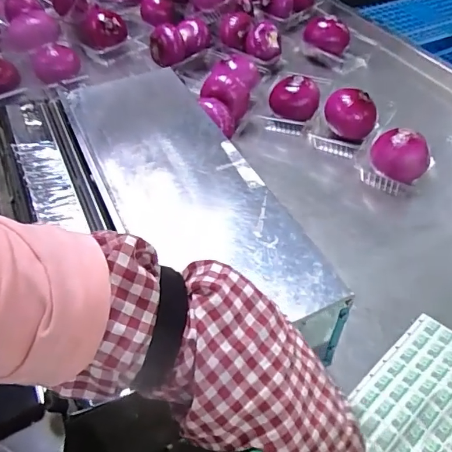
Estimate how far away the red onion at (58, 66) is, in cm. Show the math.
Endpoints: (31, 63), (80, 63)
Actual size: about 10.7 cm
Size in the image = 80 - 31 = 49 px
Focal length: about 450 px
Depth = focal length * actual size / size in the image = 450 * 10.7 / 49 = 98.3 cm
